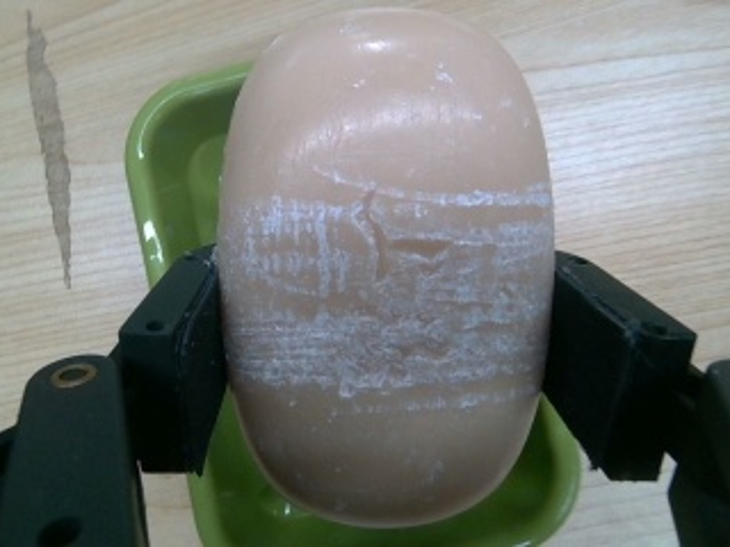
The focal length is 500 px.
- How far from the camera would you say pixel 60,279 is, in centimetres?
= 15.5
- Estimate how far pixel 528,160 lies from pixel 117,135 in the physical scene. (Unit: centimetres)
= 13.5
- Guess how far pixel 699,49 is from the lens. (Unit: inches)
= 6.2
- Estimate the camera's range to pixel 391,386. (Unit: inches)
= 3.0
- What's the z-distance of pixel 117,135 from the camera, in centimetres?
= 15.7
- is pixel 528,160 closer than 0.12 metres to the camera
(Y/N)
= Y
